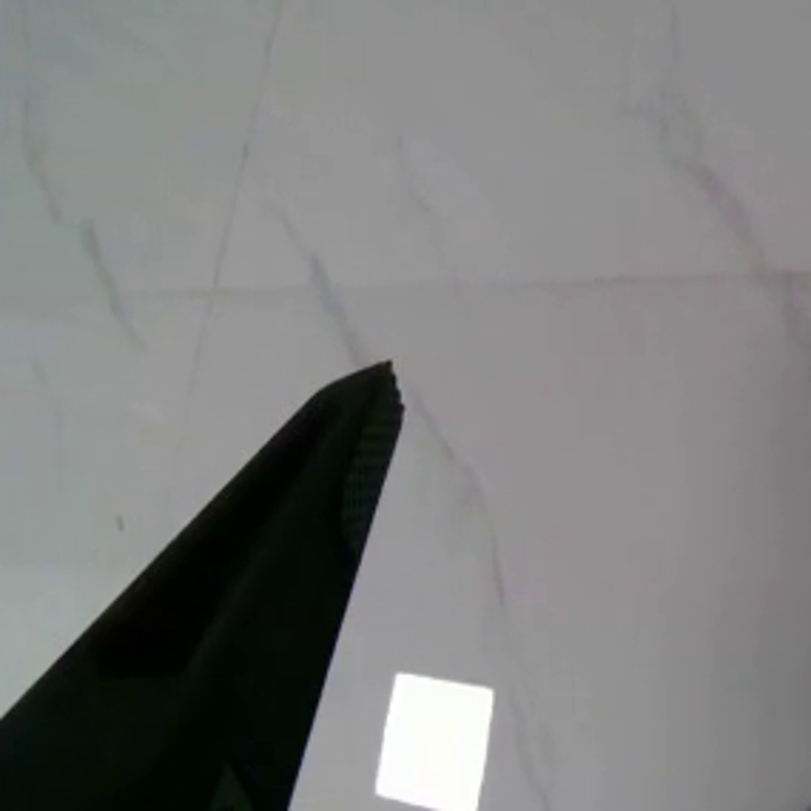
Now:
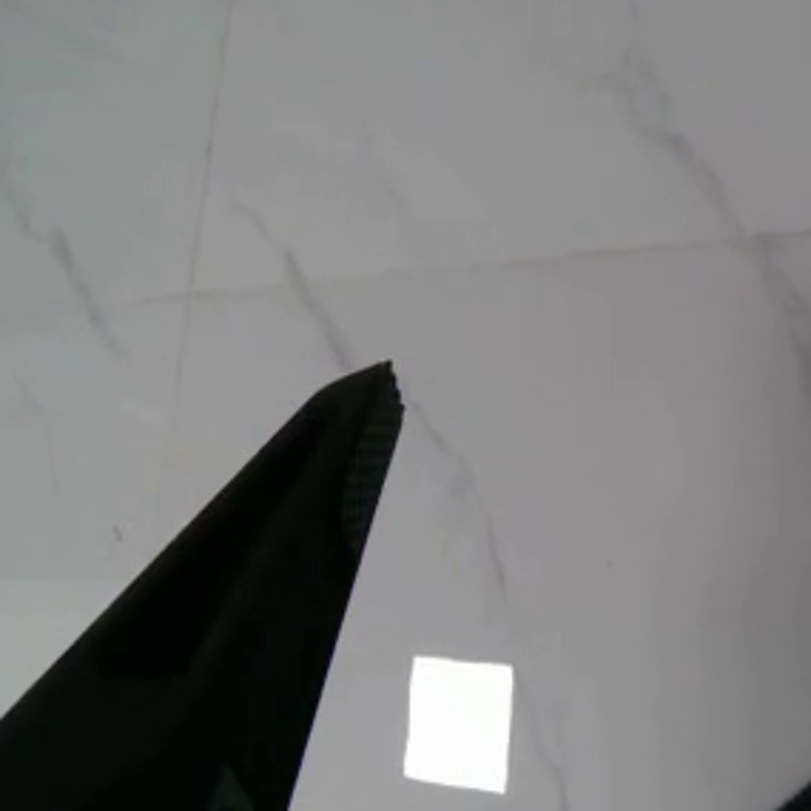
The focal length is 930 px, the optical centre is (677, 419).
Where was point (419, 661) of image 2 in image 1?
[401, 678]
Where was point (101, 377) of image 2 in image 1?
[117, 366]
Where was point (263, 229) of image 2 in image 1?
[291, 232]
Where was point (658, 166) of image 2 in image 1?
[687, 198]
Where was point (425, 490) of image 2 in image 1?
[432, 501]
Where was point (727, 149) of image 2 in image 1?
[756, 187]
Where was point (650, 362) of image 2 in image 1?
[666, 390]
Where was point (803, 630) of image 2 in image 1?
[801, 666]
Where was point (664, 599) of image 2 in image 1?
[664, 625]
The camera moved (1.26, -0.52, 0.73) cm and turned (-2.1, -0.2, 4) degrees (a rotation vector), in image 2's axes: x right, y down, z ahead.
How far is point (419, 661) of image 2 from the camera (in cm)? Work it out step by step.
Match in image 1: (401, 678)
Lens distortion: small
Corrected for the turn = (401, 678) rotated by (2.1, 0.2, -4) degrees = (425, 660)
Disparity in x = 425 − 419 = 6 px, too small to triangulate
Depth by eye ≈ 81.2 cm
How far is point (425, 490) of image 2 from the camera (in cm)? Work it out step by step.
Match in image 1: (432, 501)
Lens distortion: small
Corrected for the turn = (432, 501) rotated by (2.1, 0.2, -4) degrees = (441, 483)
Disparity in x = 441 − 425 = 16 px
Pixels from centre = 441 − 677 = -236 px
Depth = (focal length × move right − pixels from centre × move ahead) / disparity = (930 × 1.26 − (-236) × 0.73) / 16 = (1171.8 − (-172.28)) / 16 = 1344.08 / 16 = 84.0 cm
